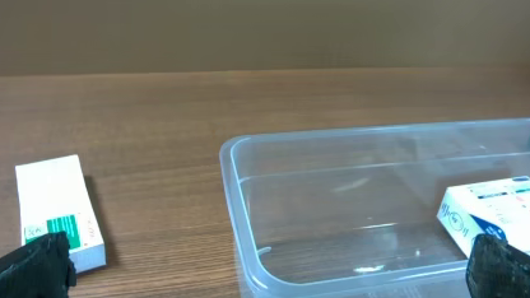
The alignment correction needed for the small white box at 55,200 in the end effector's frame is 16.9 cm left and 13.3 cm down.
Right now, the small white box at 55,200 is 28.2 cm from the gripper tips.
